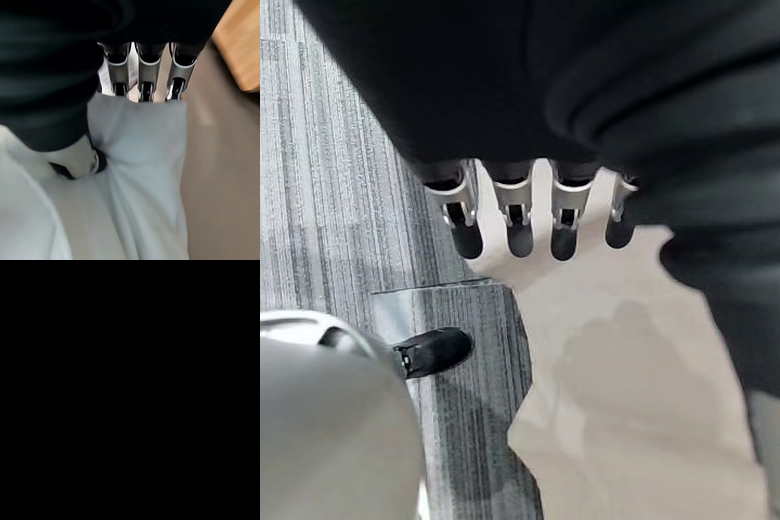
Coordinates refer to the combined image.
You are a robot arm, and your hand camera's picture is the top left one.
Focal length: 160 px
For this image, is the white duvet at pixel (146, 162) less than 20 cm away from the camera?

Yes.

In the actual world, the white duvet at pixel (146, 162) is how far from the spot at pixel (102, 64)? Use centimetres. Roughly is fine.

8 cm.

How far is the spot at pixel (96, 224) from the spot at pixel (57, 185)? Use centimetres. Roughly is fine.

4 cm.

Could you tell me how far apart the spot at pixel (131, 130) and the spot at pixel (139, 166) really are? Use centimetres. Roughly is fine.

3 cm.

Need to know the nearer one: the spot at pixel (139, 166) or the spot at pixel (102, 64).

The spot at pixel (102, 64).

Where along the depth axis is the spot at pixel (20, 250), counting from the camera? Use centimetres. Roughly is fine.

10 cm.

